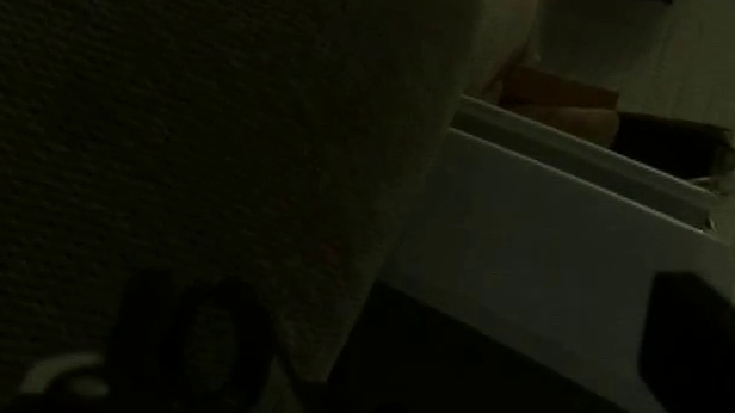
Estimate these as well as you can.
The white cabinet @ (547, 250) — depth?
45.4cm
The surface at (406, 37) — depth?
29.5cm
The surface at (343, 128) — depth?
26.8cm
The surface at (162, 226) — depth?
21.3cm
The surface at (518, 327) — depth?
45.1cm
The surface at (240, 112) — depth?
23.3cm
